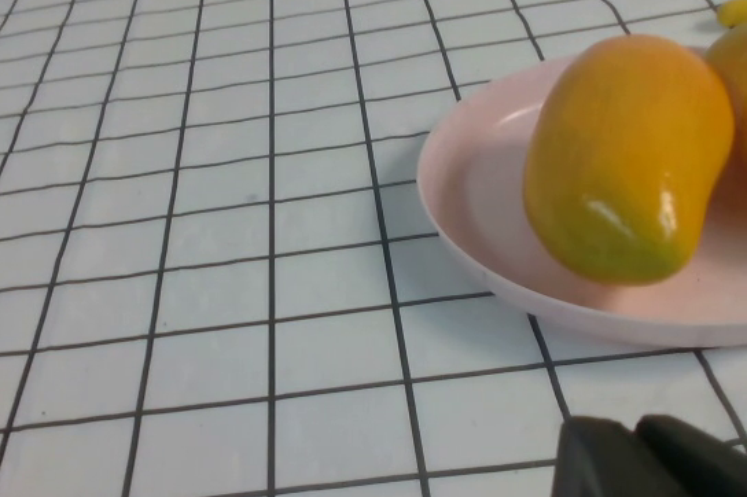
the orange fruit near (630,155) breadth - 6.1 cm
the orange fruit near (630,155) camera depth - 26.2 cm
